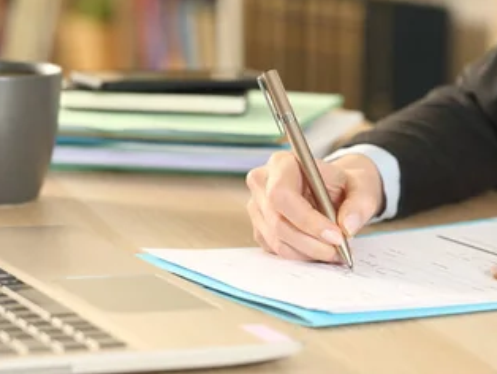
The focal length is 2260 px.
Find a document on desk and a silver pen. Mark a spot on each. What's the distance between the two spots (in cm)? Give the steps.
Document on desk: at (377, 274), depth ≈ 140.6 cm
Silver pen: at (299, 149), depth ≈ 146.2 cm
Gap across the image ≈ 9.3 cm
Depth gap = 146.2 - 140.6 = 5.6 cm
Straight-line distance = √(gap across the image² + depth gap²) = √(9.3² + 5.6²) = 10.9 cm
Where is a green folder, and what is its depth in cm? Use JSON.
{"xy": [162, 122], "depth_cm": 175.9}
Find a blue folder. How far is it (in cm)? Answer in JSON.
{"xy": [341, 317], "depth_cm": 131.2}
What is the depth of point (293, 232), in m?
1.443
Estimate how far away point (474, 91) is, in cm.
178.0
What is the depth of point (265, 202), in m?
1.470
